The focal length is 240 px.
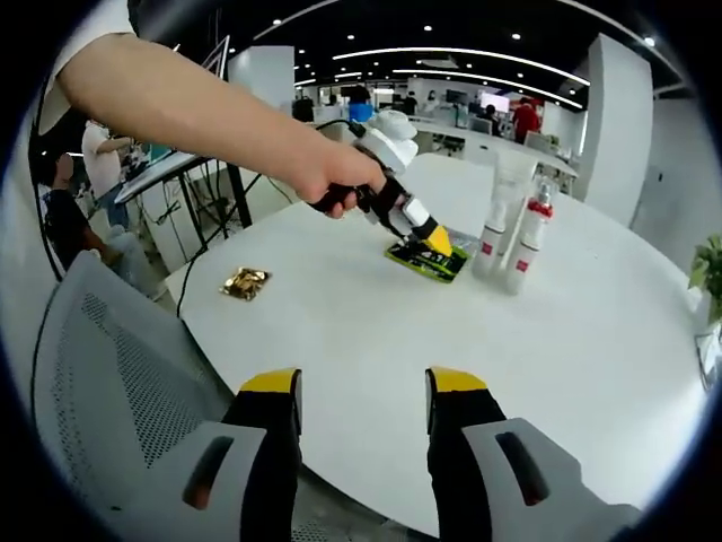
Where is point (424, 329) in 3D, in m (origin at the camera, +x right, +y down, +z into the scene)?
(0.069, 0.071, 0.258)

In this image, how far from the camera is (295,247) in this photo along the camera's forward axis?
0.390 meters

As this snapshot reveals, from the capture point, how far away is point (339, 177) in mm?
222

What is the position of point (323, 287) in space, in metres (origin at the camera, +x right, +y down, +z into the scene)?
(-0.054, 0.028, 0.315)

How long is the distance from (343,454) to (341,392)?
6.2 centimetres

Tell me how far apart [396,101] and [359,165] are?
5.715m

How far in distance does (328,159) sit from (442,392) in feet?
0.670

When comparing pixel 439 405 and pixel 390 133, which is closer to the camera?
pixel 439 405

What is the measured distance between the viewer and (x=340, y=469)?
0.460 feet

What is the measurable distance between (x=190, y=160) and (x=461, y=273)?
51.6 cm

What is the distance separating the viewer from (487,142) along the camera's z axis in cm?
192.1

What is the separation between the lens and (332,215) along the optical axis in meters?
0.279

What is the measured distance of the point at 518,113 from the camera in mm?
2660

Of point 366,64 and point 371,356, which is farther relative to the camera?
point 366,64

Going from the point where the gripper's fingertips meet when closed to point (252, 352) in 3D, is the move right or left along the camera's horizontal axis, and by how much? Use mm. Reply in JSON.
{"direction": "left", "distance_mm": 134}

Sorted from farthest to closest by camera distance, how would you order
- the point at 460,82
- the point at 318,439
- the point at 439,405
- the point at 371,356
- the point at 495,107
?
1. the point at 460,82
2. the point at 495,107
3. the point at 371,356
4. the point at 318,439
5. the point at 439,405

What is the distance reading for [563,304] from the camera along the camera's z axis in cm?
26.9

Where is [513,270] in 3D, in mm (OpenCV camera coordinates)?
(202, 5, 275)

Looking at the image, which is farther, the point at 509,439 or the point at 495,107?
the point at 495,107

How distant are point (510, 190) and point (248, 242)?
43.8 centimetres

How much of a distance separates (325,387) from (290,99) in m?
4.947

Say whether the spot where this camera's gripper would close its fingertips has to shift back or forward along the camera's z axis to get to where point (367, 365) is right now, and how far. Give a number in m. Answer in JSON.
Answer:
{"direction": "forward", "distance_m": 0.096}

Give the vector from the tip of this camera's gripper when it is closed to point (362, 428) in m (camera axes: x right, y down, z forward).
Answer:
(-0.012, 0.084, 0.044)

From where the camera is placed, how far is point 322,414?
181mm

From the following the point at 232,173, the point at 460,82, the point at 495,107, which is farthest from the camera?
the point at 460,82

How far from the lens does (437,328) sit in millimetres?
258

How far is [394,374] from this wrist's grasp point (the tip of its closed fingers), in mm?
102
